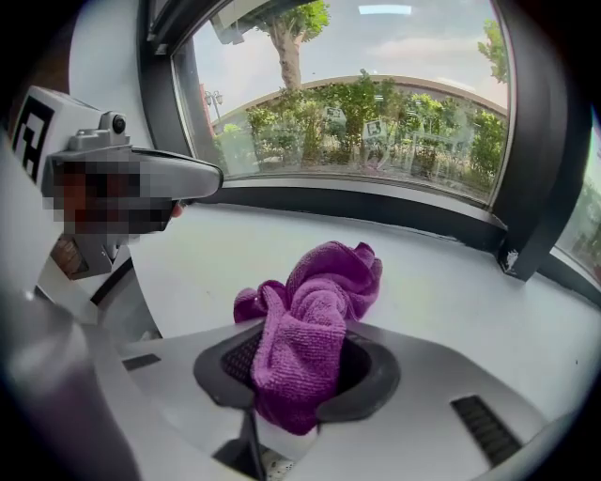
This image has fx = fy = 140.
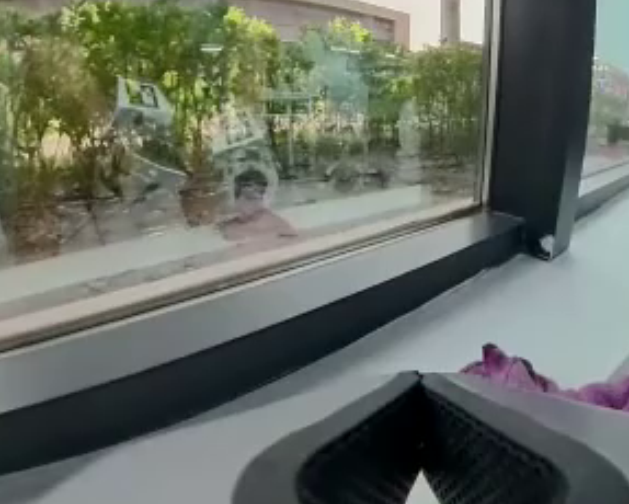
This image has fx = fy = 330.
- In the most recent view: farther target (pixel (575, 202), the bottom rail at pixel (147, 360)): pixel (575, 202)
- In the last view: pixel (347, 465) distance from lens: 2.8 in
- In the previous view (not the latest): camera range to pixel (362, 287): 4.8 in
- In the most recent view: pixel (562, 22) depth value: 10.3 in
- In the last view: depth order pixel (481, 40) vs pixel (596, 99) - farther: pixel (596, 99)
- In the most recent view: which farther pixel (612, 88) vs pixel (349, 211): pixel (612, 88)
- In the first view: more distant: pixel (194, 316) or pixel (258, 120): pixel (258, 120)
